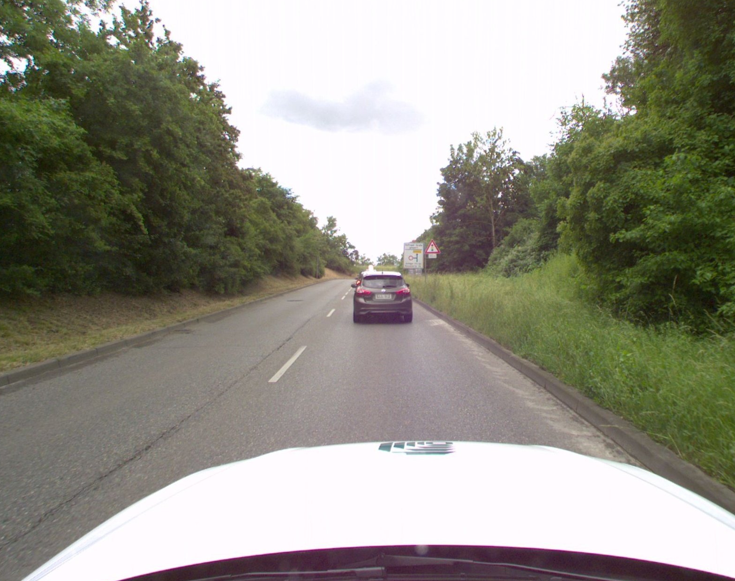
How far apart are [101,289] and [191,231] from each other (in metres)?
3.98

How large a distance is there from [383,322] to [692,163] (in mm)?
8924

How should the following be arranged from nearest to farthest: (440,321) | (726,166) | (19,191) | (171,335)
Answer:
(726,166) → (19,191) → (171,335) → (440,321)

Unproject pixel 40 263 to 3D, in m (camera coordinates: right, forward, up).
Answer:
(-7.89, 11.93, 0.68)

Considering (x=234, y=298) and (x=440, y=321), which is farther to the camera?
(x=234, y=298)

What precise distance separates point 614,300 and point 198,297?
16.2 metres

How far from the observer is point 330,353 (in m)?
8.67

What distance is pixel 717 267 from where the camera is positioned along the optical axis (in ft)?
21.2

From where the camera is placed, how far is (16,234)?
989cm

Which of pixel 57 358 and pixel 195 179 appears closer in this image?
pixel 57 358

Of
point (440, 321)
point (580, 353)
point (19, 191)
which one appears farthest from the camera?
point (440, 321)

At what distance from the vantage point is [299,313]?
54.5 ft

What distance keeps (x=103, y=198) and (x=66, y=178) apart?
100 cm

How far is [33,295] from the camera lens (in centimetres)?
1146

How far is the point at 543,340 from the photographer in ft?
21.8

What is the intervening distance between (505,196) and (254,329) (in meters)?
35.9

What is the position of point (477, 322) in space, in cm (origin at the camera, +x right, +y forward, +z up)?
(265, 1055, -73)

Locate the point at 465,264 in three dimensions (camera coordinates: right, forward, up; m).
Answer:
(9.58, 42.57, 2.51)

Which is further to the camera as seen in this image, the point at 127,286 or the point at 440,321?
the point at 127,286

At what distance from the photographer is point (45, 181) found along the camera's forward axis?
10817 millimetres

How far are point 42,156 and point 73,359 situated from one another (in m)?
4.97

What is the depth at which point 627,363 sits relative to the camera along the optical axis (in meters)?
4.55

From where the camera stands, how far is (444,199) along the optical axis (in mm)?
44615
